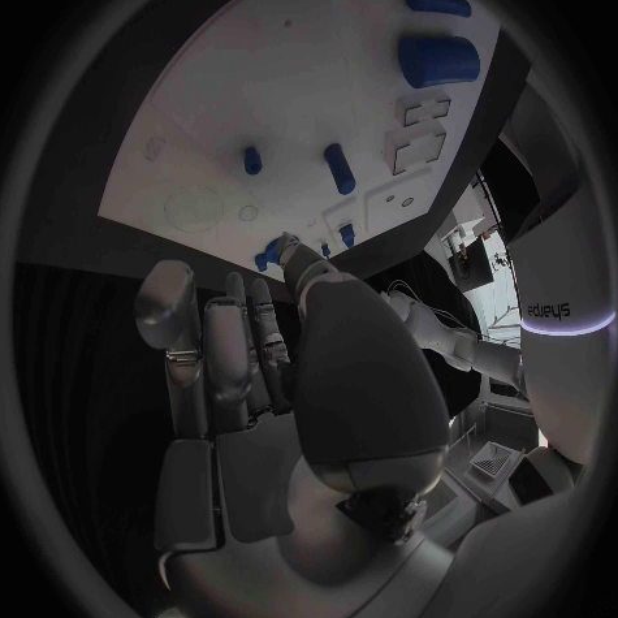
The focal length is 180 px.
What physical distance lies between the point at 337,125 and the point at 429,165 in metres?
0.177

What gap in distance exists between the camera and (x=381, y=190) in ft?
0.706

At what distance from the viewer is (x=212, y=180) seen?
127 mm

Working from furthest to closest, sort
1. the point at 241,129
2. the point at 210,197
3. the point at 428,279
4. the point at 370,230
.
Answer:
the point at 428,279 → the point at 370,230 → the point at 210,197 → the point at 241,129

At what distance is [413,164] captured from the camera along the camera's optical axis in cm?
15.8

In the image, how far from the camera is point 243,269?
12.02 inches

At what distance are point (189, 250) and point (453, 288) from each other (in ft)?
6.352

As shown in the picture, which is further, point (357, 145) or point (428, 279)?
point (428, 279)

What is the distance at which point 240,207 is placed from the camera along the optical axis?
17.1 cm

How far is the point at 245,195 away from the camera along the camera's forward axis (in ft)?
0.525

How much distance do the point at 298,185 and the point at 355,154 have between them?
0.068 meters

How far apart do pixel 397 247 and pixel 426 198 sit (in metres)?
0.255

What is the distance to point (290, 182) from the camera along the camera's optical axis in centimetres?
15.4

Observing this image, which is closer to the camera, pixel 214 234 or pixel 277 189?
pixel 277 189

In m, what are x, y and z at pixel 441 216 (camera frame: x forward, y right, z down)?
(0.380, 0.370, -0.204)

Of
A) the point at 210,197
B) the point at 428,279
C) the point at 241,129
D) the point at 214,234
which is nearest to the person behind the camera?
the point at 241,129

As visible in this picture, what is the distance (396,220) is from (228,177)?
0.321 metres

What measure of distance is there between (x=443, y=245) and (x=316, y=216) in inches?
75.84

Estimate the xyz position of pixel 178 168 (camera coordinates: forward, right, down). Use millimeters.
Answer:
(100, -105, -91)

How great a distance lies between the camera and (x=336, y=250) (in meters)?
0.375

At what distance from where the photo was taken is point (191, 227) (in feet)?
0.532

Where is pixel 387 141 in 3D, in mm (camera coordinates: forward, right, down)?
(140, 82, -140)

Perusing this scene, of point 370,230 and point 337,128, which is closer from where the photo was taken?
point 337,128
